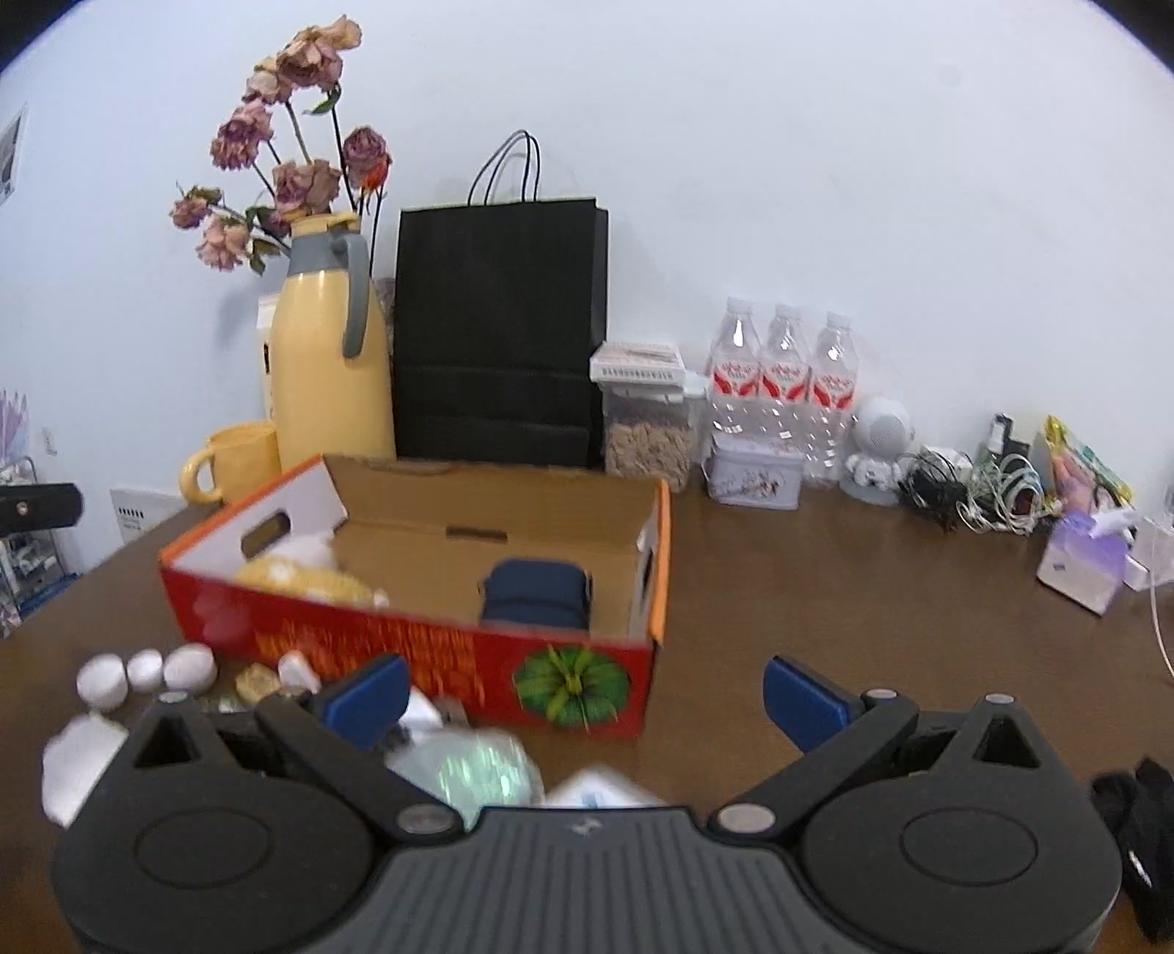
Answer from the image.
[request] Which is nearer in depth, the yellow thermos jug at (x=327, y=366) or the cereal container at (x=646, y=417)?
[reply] That would be the yellow thermos jug.
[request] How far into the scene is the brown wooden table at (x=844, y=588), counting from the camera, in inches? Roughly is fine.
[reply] Maybe 17 in.
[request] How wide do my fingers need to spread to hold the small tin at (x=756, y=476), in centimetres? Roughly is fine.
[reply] About 11 cm across.
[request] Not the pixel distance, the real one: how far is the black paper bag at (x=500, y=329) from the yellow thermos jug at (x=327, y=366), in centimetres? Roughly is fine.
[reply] Roughly 20 cm in a straight line.
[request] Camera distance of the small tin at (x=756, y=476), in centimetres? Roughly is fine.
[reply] 59 cm from the camera.
